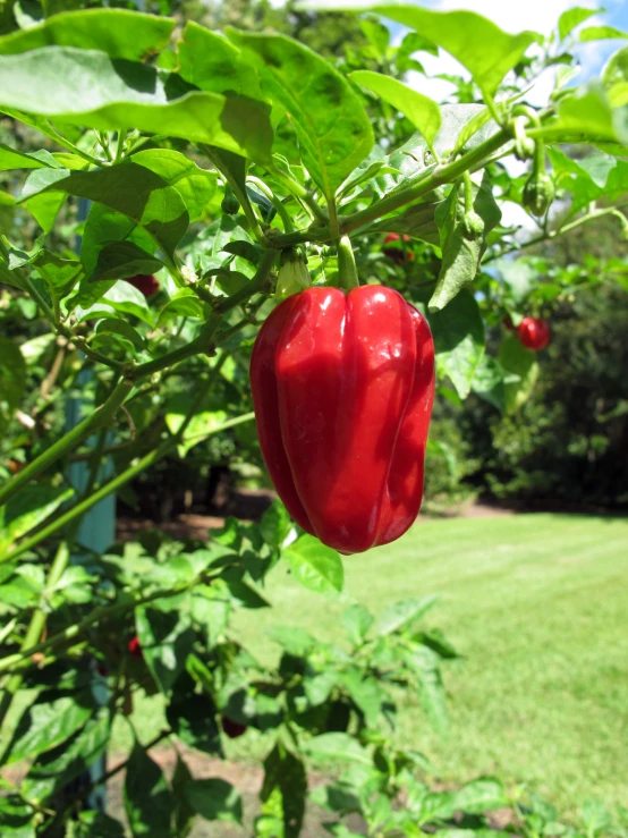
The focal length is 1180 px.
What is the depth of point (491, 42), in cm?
38.9
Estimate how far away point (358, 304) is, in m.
0.453
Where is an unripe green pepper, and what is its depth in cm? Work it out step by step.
Pixel: (539, 185)
Opposite edges: (537, 217), (540, 140)
Size in pixels = √((540 − 537)² + (217 − 140)²) = 77 px
True size ≈ 2.8 cm
Depth = focal length × true size ÷ size in pixels = 1180 × 2.8 ÷ 77 = 42.9 cm
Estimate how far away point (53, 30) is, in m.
0.390
